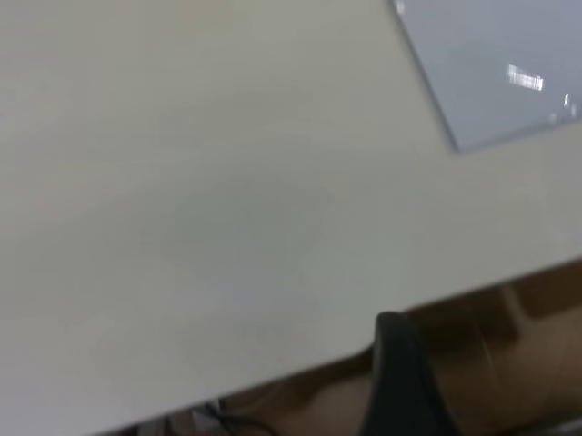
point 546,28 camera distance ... 57 centimetres
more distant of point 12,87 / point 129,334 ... Point 12,87
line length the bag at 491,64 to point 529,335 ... 92 centimetres
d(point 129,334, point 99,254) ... 8 centimetres
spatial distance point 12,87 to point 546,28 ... 55 centimetres
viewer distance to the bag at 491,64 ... 57 centimetres
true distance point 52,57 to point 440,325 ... 102 centimetres
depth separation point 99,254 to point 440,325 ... 79 centimetres
